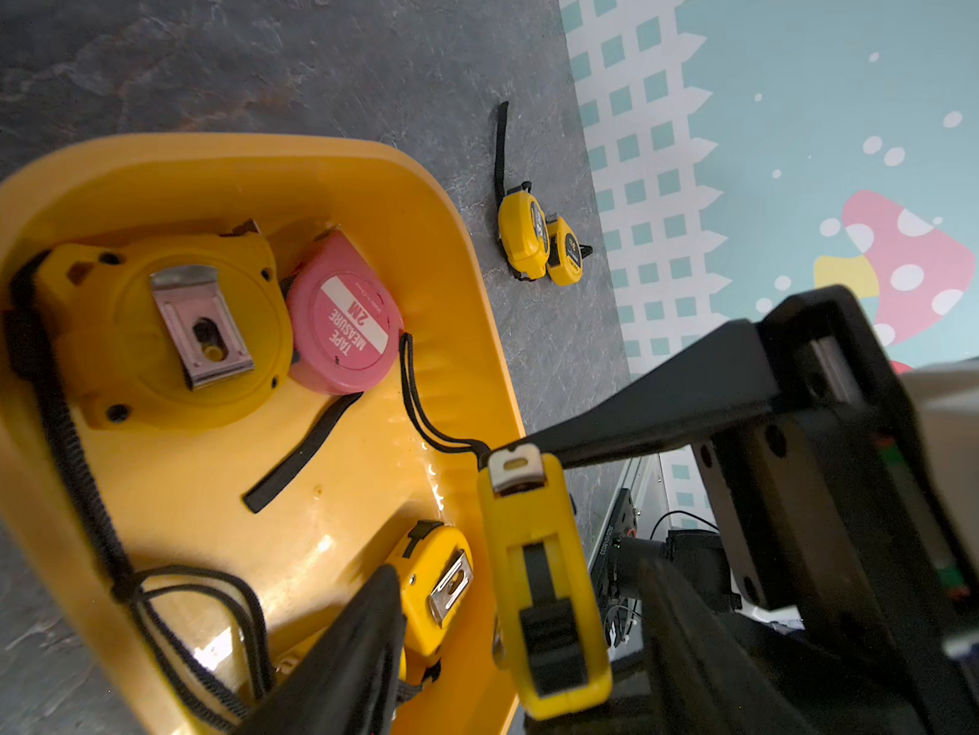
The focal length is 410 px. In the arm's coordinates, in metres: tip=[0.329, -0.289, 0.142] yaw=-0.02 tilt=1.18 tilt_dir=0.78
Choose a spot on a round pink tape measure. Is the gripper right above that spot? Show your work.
Round pink tape measure: at (346, 317)
Where the gripper would land: (496, 585)
Error right in the image: about 0.020 m (measured parallel to the ground, though from here the point appears left of the landing spot)
Error up in the image: about 0.087 m
Image right, in the arm's axes = (cos(yaw), sin(yaw)) = (cos(-0.02), sin(-0.02)) = (1.000, -0.020)
Image up, in the arm's axes = (-sin(yaw), cos(yaw)) = (0.020, 1.000)
Move = error right * image right + error up * image up = 0.020 * (1.000, -0.020) + 0.087 * (0.020, 1.000) = (0.022, 0.087) m
New position = tip + move = (0.329, -0.289) + (0.022, 0.087) = (0.351, -0.202) m
Distance to move = sqrt(0.022^2 + 0.087^2) = 0.090 m
Lined up (within 0.02 m)? 0.090 >= 0.02, so no
